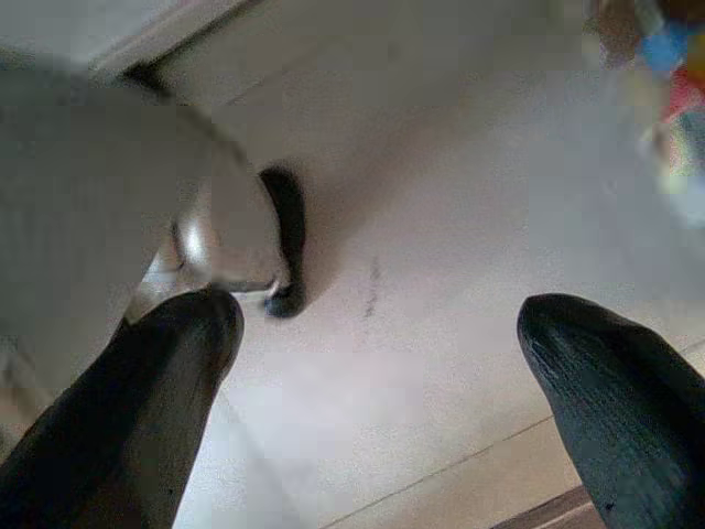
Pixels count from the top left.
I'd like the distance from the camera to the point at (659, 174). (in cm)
61.5 centimetres

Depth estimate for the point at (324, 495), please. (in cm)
66.3 centimetres

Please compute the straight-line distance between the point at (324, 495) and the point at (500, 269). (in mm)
422 millimetres

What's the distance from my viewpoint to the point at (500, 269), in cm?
63.2 centimetres

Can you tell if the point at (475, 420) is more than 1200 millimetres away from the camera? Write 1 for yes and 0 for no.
0

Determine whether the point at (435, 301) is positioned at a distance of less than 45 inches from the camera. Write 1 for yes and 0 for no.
1

